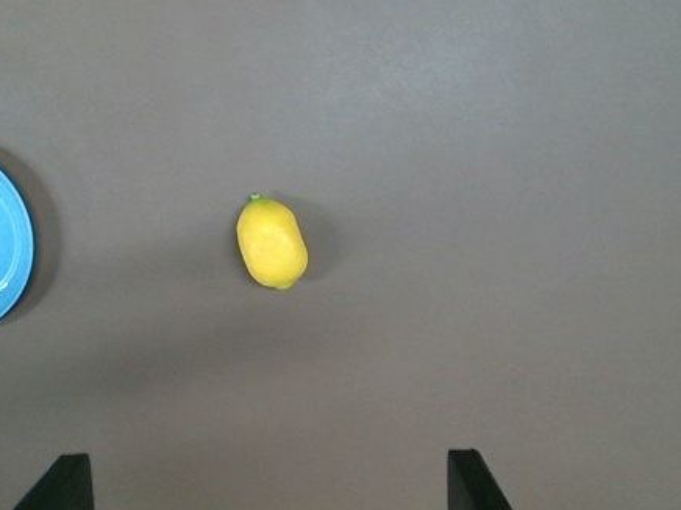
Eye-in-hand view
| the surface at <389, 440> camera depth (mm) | 643 |
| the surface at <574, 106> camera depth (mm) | 583 |
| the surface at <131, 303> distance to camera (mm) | 608 |
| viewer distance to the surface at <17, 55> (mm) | 559 |
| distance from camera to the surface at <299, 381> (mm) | 628 |
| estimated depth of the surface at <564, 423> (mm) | 644 |
